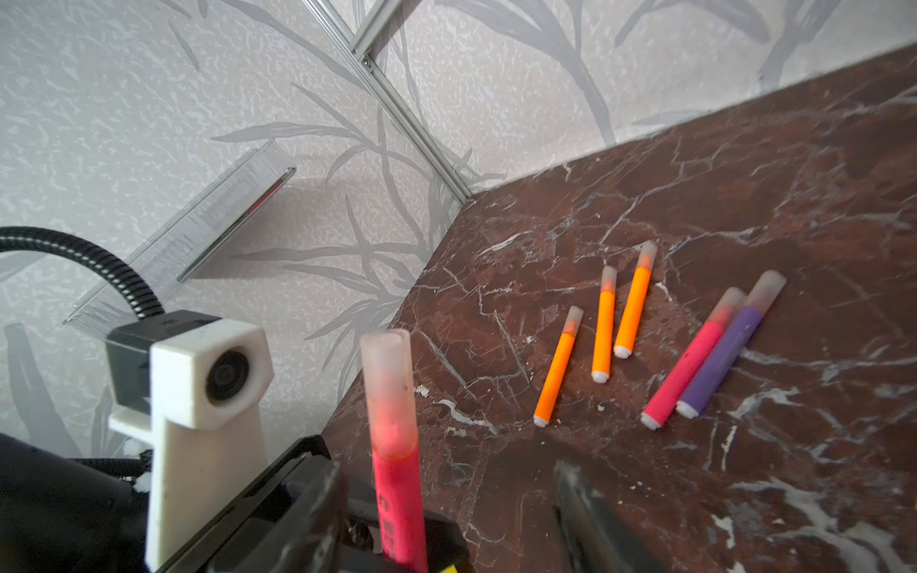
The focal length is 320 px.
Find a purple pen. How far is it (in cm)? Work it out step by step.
Location: (708, 378)
Opposite edges: (683, 415), (777, 272)
Apparent span = sqrt((777 - 683)**2 + (415 - 272)**2) = 171 px
True span ~ 13.6 cm
Depth = focal length * true span / apparent span = 320 * 13.6 / 171 = 25.5 cm
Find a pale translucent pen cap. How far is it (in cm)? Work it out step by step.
Location: (733, 297)
Opposite edges: (715, 323), (740, 289)
Apparent span = sqrt((740 - 715)**2 + (323 - 289)**2) = 42 px
True span ~ 3.5 cm
Depth = focal length * true span / apparent span = 320 * 3.5 / 42 = 26.7 cm
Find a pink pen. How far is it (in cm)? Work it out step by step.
Location: (387, 366)
Opposite edges: (372, 454), (417, 450)
Apparent span = sqrt((417 - 372)**2 + (454 - 450)**2) = 45 px
True span ~ 1.4 cm
Depth = focal length * true span / apparent span = 320 * 1.4 / 45 = 10.0 cm
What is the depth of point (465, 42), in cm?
58.0
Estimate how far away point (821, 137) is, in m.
0.318
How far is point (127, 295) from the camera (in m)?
0.147
